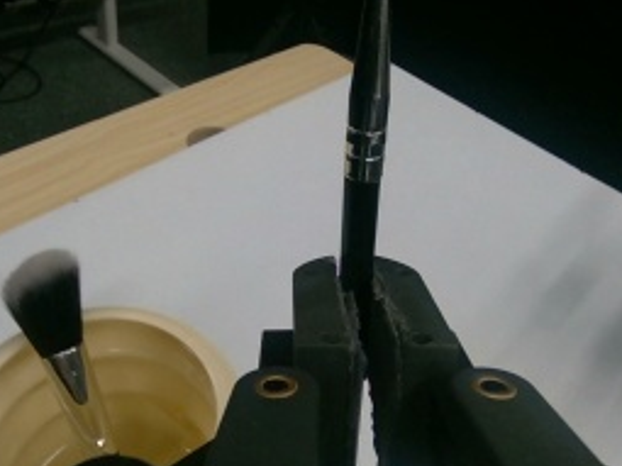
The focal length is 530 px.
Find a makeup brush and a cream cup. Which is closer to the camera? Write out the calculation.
Makeup brush: pixel (40, 286), depth ~ 17.6 cm
Cream cup: pixel (8, 445), depth ~ 21.6 cm
Depths: 17.6 < 21.6
Closer: makeup brush
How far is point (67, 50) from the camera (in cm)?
177.0
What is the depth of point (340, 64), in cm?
62.9
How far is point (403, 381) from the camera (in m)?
0.079
